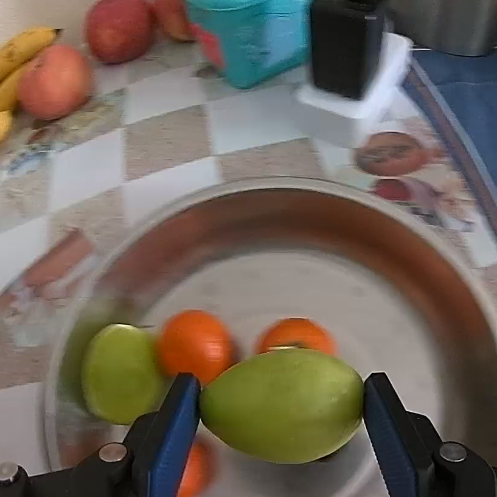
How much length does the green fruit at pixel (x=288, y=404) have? 4.9 cm
